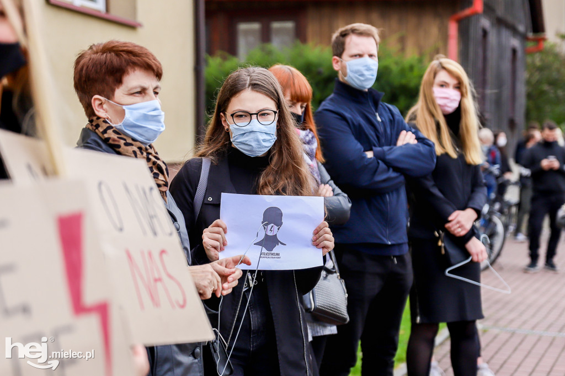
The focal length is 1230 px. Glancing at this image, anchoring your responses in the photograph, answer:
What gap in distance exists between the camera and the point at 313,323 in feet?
19.5

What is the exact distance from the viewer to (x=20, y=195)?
1847 mm

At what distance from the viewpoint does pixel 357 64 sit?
7.07 metres

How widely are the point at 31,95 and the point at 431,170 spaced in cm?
505

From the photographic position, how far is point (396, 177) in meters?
6.79

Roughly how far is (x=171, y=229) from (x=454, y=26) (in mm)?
25591

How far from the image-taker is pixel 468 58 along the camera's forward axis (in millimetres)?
29156

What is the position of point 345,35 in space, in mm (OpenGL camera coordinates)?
(377, 918, -7375)

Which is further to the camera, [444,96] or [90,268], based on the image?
[444,96]

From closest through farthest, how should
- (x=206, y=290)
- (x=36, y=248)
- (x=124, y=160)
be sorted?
1. (x=36, y=248)
2. (x=124, y=160)
3. (x=206, y=290)

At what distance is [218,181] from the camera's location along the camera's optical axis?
16.4 ft

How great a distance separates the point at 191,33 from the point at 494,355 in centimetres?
767

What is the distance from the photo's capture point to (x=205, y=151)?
531 centimetres

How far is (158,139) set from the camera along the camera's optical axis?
49.9ft

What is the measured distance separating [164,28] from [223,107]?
1027cm

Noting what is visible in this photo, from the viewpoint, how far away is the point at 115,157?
244cm

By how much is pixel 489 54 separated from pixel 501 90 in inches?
111

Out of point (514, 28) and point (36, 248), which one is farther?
point (514, 28)

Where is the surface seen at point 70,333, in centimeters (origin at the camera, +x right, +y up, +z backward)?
(-33, -23, -190)

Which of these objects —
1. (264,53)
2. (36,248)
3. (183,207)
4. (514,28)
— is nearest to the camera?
(36,248)

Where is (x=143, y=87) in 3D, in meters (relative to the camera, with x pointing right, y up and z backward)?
(-0.51, 0.37, -4.46)

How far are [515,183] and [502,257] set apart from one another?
363 cm

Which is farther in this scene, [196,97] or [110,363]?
[196,97]
